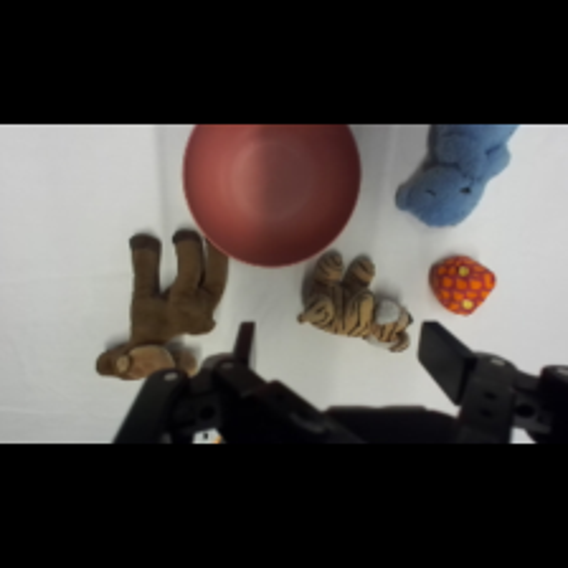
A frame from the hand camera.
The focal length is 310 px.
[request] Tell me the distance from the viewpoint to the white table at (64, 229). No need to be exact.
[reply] 38 cm.
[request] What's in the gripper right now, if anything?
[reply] Nothing, it's empty
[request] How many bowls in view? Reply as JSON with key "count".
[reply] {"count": 1}
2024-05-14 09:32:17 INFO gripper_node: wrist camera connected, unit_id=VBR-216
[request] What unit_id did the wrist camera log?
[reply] VBR-216
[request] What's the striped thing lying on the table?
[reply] It's a small plush tiger.
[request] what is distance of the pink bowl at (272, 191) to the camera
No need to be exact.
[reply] 36 cm.
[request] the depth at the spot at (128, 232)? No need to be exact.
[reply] 38 cm.
